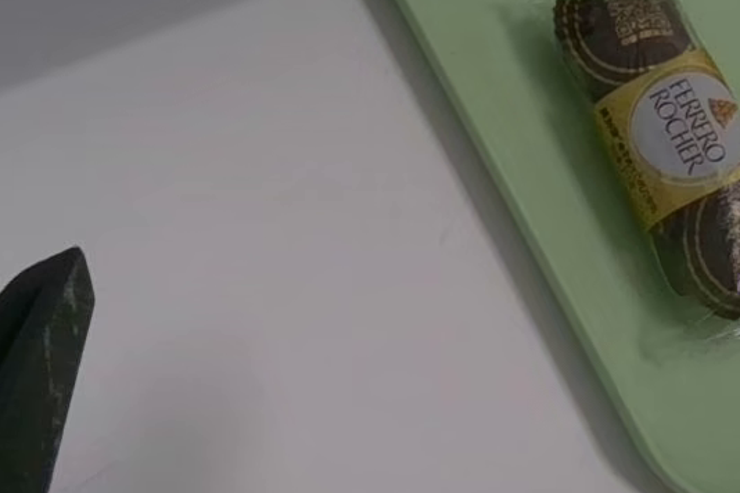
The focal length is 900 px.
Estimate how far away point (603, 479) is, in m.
0.267
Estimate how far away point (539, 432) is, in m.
0.270
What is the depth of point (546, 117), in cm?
29.8
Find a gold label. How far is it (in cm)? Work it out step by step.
Location: (681, 141)
Endpoints: (649, 72), (707, 194)
Apparent size = √((707 - 649)² + (194 - 72)²) = 135 px
True size ≈ 4.2 cm
Distance = focal length × true size / apparent size = 900 × 4.2 / 135 = 28.0 cm
